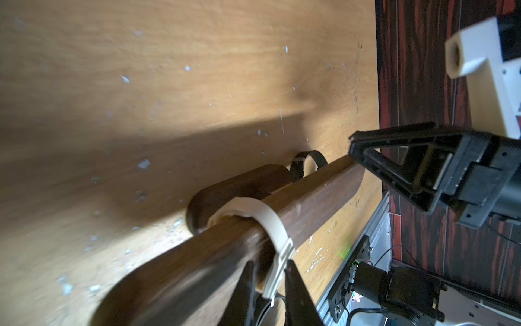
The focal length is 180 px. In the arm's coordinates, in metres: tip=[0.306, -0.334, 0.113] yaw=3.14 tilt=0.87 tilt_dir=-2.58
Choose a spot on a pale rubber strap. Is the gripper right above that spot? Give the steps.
Pale rubber strap: at (268, 218)
Going straight down, the gripper lands at: (252, 259)
Offset right in the picture ≈ 0.011 m
Offset up in the picture ≈ 0.020 m
Picture right, in the arm's axes = (cos(yaw), sin(yaw)) = (cos(3.14), sin(3.14)) = (-1.000, 0.002)
Picture up, in the arm's axes = (-sin(yaw), cos(yaw)) = (-0.002, -1.000)
Move = offset right × picture right + offset up × picture up = 0.011 × (-1.000, 0.002) + 0.020 × (-0.002, -1.000) = (-0.011, -0.020) m
Goal = tip + move = (0.306, -0.334) + (-0.011, -0.020) = (0.295, -0.354) m
Length of the move = √((-0.011)² + (-0.020)²) = 0.023 m
Lined up (within 0.02 m)? 0.023 ≥ 0.02, so no
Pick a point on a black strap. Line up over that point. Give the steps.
Black strap: at (297, 164)
Going straight down, the gripper lands at: (252, 259)
Offset right in the picture ≈ 0.142 m
Offset up in the picture ≈ 0.042 m
Picture right, in the arm's axes = (cos(yaw), sin(yaw)) = (cos(3.14), sin(3.14)) = (-1.000, 0.002)
Picture up, in the arm's axes = (-sin(yaw), cos(yaw)) = (-0.002, -1.000)
Move = offset right × picture right + offset up × picture up = 0.142 × (-1.000, 0.002) + 0.042 × (-0.002, -1.000) = (-0.142, -0.042) m
Goal = tip + move = (0.306, -0.334) + (-0.142, -0.042) = (0.164, -0.376) m
Length of the move = √((-0.142)² + (-0.042)²) = 0.148 m
Lined up before the move (within 0.02 m)? 0.148 ≥ 0.02, so no
